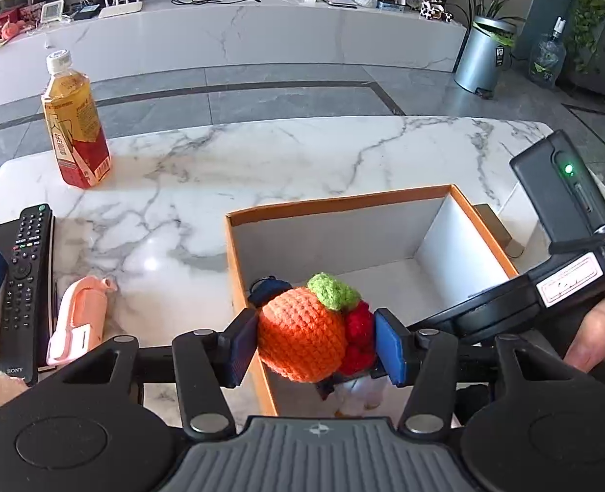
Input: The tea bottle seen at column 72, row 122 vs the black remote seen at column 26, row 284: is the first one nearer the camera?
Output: No
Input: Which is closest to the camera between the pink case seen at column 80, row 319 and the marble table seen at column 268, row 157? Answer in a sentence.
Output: The closer one is the pink case.
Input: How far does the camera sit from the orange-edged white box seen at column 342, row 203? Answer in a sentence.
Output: It's roughly 29.7 centimeters from the lens.
